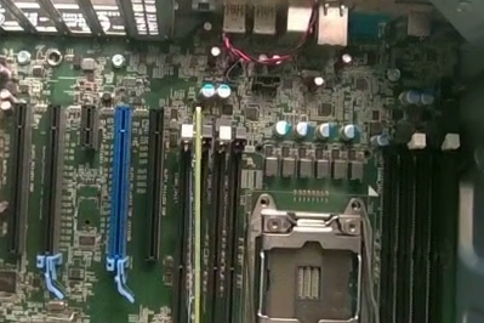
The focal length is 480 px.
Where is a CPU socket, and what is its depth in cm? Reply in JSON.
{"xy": [307, 301], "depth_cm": 28.9}
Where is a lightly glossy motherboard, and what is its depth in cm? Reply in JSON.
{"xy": [137, 196], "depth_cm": 29.4}
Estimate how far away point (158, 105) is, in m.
0.30
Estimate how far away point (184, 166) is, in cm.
29.3
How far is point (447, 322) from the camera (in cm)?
28.9
